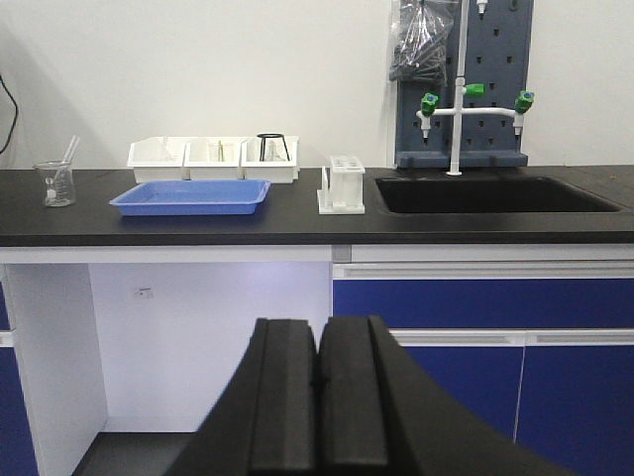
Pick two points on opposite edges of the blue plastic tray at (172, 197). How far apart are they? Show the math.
Actual span ≈ 33.1 cm
Opposite edges: (114, 198), (264, 196)
Apparent span = √((264 - 114)² + (198 - 196)²) = 150 px
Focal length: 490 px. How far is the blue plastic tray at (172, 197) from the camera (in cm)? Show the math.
Depth = focal length × actual span / apparent span = 490 × 33.1 / 150 = 108.1 cm
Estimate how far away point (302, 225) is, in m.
0.982
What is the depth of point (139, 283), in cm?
137.2
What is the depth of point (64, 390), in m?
1.239
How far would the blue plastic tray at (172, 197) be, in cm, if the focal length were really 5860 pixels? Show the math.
Depth = focal length × actual span / apparent span = 5860 × 33.1 / 150 = 1293.1 cm
